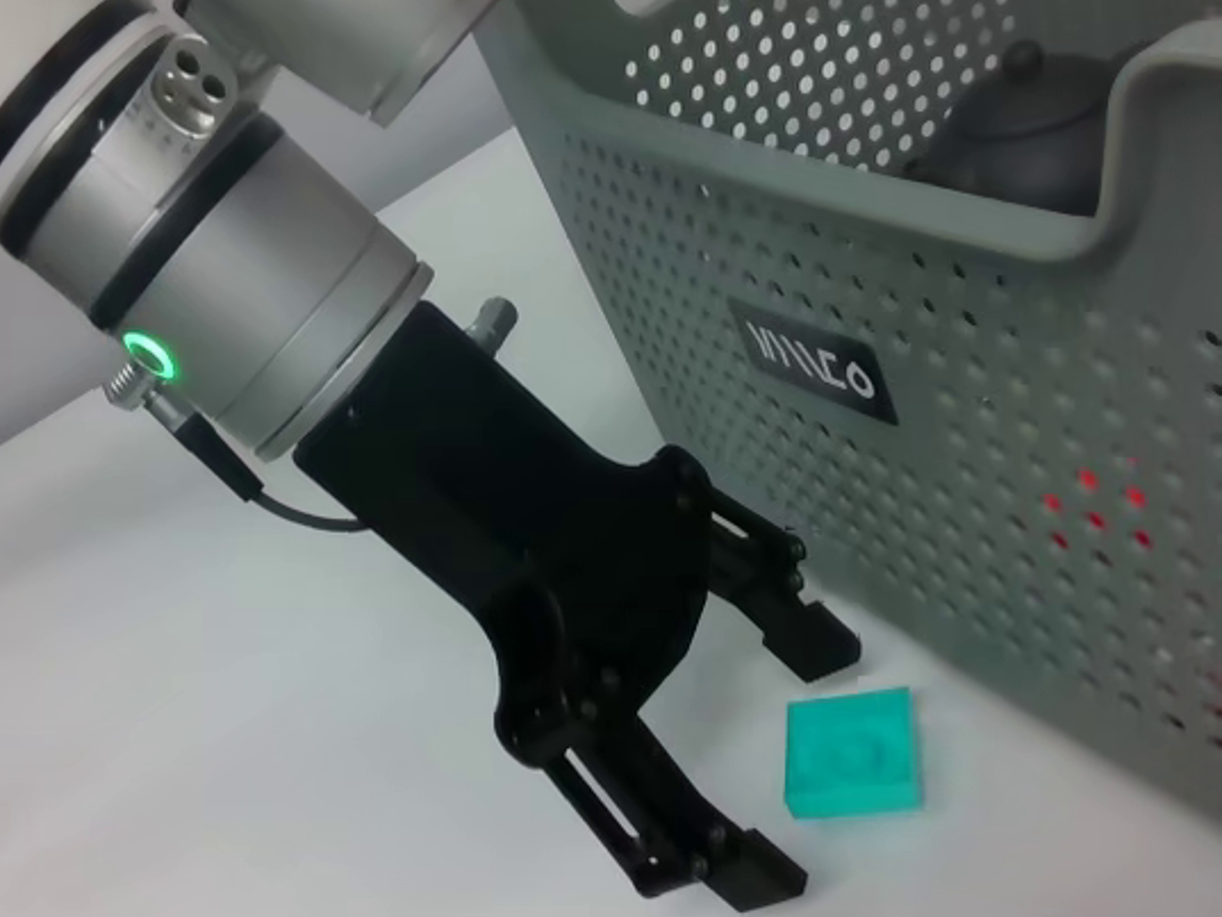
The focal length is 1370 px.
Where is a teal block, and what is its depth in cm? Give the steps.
Location: (852, 756)
Opposite edges: (787, 760), (918, 748)
Size in the image = √((918 - 787)² + (760 - 748)²) = 132 px
Actual size ≈ 3.2 cm
Distance = focal length · actual size / size in the image = 1370 · 3.2 / 132 = 33.2 cm
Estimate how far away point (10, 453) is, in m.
0.732
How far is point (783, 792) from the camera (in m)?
0.353
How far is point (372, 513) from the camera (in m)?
0.292
